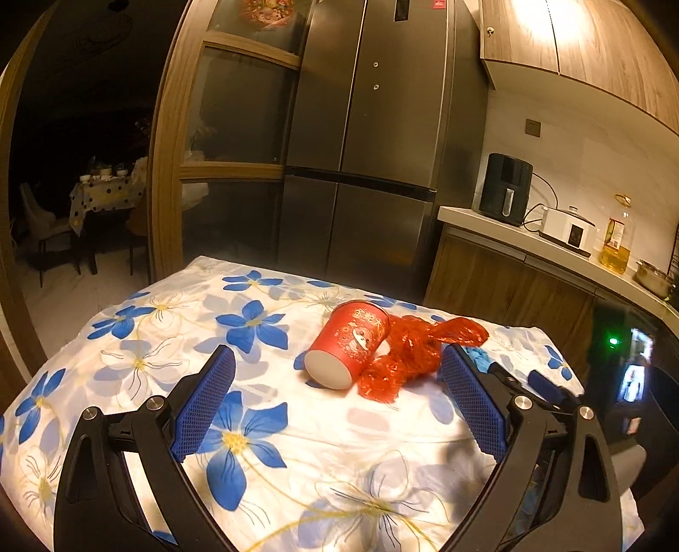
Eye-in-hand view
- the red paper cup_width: 5.4 cm
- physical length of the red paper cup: 9.9 cm
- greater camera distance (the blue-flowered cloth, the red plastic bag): The red plastic bag
